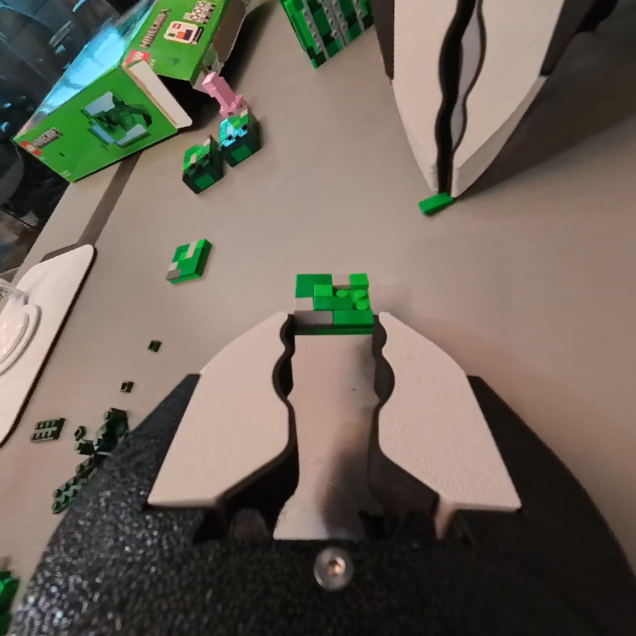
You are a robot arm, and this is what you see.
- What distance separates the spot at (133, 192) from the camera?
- Depth: 404 millimetres.
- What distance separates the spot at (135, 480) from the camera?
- Depth: 65 millimetres.
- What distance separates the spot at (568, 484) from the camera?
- Depth: 62 millimetres.
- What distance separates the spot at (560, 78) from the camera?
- Depth: 177 millimetres.
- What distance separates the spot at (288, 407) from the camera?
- Depth: 82 millimetres.
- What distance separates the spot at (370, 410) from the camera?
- Depth: 144 millimetres.
